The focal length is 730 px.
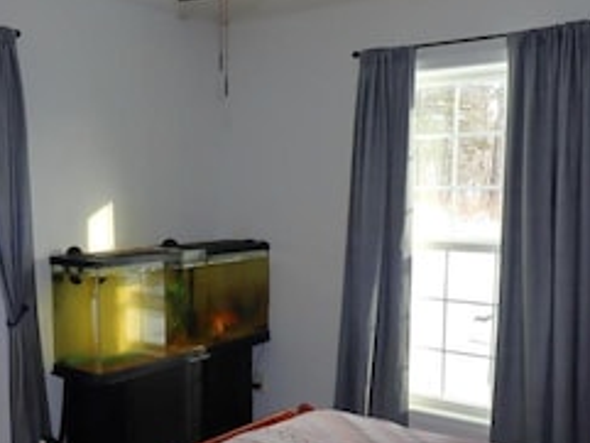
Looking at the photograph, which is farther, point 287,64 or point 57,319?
point 287,64

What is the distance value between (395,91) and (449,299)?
104 centimetres

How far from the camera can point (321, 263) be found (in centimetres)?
391

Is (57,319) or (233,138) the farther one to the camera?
(233,138)

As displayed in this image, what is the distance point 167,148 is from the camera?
13.0 ft

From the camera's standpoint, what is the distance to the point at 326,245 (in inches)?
153

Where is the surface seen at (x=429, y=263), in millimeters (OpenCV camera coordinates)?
(658, 218, 3721)

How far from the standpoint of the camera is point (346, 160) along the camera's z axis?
3808mm

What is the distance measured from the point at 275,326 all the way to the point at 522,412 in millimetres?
1397

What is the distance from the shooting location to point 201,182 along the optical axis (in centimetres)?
417

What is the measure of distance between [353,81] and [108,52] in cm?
122

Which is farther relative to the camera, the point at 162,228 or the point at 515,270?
the point at 162,228

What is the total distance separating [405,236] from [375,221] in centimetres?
16

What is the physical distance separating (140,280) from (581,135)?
6.51 feet

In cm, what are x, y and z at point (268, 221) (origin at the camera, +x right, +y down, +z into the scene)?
(-16, 1, 408)

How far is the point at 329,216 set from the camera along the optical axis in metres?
3.87

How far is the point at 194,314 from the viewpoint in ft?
12.1

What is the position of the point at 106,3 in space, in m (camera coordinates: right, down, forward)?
(-0.93, -1.05, 3.59)

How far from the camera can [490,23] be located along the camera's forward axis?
11.2 feet

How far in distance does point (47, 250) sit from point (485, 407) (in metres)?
2.21

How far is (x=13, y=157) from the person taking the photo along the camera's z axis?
120 inches
